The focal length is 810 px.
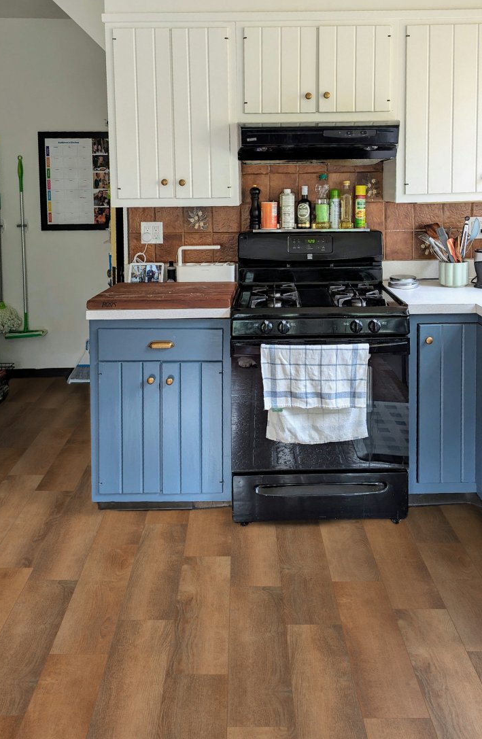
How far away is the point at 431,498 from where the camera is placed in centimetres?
343

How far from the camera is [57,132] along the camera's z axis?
559 centimetres

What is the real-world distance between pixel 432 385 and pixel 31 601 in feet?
5.63

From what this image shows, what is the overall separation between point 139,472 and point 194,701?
4.41 ft

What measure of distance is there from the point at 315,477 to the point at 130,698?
4.36ft

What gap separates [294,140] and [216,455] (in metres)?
1.38

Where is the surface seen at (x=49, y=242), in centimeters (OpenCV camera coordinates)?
(-137, -91, 575)

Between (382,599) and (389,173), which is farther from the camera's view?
(389,173)

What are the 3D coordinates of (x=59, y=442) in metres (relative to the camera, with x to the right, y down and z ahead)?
(-0.99, 0.40, 4.43)

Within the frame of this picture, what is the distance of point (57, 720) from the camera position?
205 centimetres

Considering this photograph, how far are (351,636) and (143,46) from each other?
256 centimetres

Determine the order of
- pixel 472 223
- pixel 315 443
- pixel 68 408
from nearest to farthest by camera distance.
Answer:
pixel 315 443 < pixel 472 223 < pixel 68 408

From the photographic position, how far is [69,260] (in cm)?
578

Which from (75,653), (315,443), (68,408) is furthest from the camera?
(68,408)

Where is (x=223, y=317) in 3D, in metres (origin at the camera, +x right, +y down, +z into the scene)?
(-0.07, -0.21, 3.20)

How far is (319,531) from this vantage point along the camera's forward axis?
3.19 metres

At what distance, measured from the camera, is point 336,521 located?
329 centimetres

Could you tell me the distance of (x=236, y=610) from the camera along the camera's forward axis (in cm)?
259

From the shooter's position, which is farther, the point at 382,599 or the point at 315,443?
the point at 315,443

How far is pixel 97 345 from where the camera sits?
10.7ft

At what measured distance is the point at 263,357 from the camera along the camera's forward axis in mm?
3083

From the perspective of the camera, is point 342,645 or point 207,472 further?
point 207,472

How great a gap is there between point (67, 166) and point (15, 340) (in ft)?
4.26
